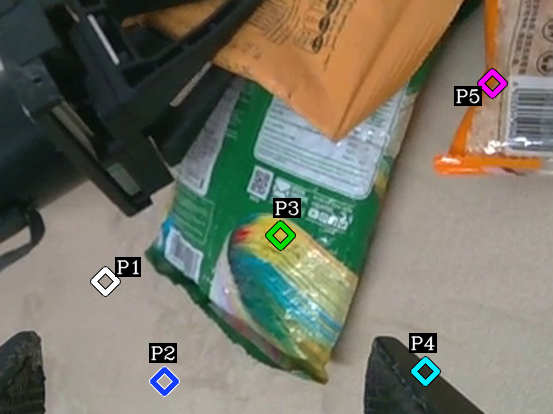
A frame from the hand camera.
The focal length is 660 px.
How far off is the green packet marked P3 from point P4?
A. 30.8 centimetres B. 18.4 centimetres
B.
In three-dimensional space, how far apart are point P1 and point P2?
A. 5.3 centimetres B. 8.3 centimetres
B.
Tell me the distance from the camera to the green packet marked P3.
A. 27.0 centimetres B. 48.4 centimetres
A.
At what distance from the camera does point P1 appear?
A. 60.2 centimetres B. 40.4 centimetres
B.
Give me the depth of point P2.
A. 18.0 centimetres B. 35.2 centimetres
B.
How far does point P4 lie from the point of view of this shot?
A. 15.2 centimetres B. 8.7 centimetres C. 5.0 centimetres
B.
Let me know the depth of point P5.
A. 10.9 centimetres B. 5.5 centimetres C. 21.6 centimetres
C.
